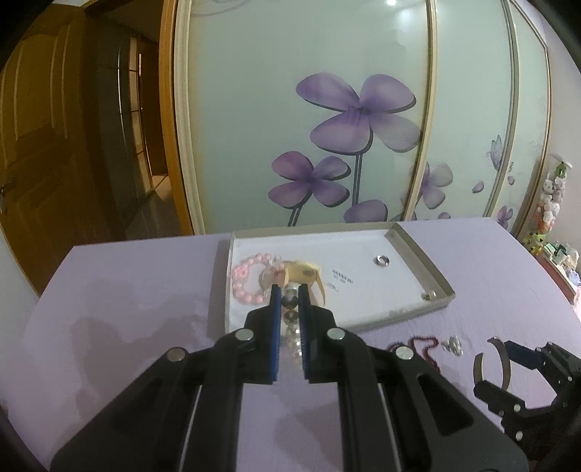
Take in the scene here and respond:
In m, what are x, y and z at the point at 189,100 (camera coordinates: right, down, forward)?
(-0.283, -0.383, 0.495)

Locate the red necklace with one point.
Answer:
(418, 345)

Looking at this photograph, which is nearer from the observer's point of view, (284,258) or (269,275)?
(269,275)

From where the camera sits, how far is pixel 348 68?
50.9cm

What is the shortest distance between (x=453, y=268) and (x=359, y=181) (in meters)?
0.495

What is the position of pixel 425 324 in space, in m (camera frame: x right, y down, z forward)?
(0.175, 0.113, 0.233)

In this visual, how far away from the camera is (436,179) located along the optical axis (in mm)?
824

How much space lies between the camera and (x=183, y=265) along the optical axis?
0.315 m

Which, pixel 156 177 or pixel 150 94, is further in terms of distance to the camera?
pixel 156 177

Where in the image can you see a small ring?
(382, 260)

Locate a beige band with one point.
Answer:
[303,272]

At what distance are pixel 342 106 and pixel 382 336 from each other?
0.626 metres

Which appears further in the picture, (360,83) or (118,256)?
(360,83)

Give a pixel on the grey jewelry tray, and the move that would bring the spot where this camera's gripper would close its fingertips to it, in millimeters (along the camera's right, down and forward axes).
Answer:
(439, 283), offset (223, 35, 140)

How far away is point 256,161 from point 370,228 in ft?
1.368

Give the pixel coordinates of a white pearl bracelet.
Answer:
(291, 323)

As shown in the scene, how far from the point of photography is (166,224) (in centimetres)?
185.0

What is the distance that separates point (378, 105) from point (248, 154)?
44.6 centimetres

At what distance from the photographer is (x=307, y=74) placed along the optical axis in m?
0.511

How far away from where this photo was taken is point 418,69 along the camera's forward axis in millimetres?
510

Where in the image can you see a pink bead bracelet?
[247, 283]

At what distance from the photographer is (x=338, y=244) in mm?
366

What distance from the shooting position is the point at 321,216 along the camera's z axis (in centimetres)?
80.2
